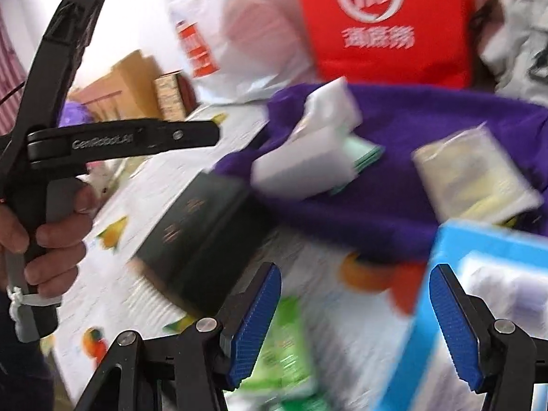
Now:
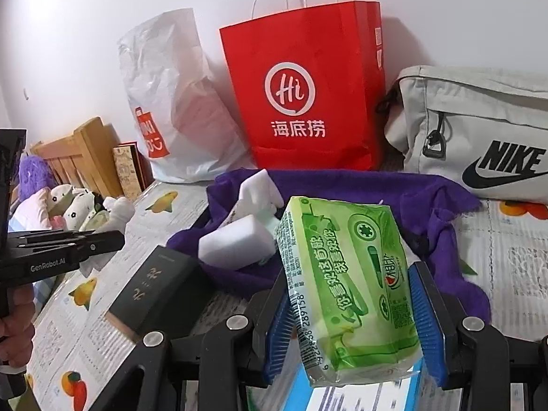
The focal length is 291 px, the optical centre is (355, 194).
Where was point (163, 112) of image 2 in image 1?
[211, 22]
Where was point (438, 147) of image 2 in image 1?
[543, 72]
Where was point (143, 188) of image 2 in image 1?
[187, 115]
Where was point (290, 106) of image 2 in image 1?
[370, 10]
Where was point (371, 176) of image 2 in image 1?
[467, 96]
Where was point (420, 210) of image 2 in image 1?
[525, 142]
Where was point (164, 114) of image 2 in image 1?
[212, 24]
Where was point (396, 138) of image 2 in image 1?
[494, 57]
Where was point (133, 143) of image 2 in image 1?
[177, 71]
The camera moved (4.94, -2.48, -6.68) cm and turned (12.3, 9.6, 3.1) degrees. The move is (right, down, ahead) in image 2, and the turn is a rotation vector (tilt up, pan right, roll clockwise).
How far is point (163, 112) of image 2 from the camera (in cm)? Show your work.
In image 1: (211, 22)
Lens distortion: too large to triangulate
Depth by eye: about 39.1 cm
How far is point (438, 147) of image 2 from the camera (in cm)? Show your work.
In image 1: (543, 72)
Lens distortion: too large to triangulate
Depth by eye: about 39.0 cm
